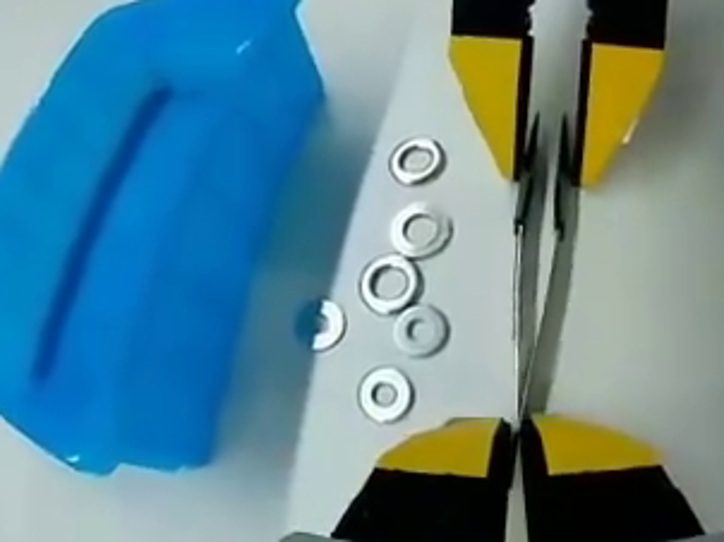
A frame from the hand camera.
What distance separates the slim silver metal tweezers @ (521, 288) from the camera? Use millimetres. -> 142mm
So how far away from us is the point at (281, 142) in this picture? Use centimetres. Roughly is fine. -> 18cm
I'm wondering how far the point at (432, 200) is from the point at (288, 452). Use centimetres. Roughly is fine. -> 9cm
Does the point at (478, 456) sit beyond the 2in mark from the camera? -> yes
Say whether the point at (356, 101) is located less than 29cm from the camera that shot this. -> yes
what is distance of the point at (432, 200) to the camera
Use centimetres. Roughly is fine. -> 16cm
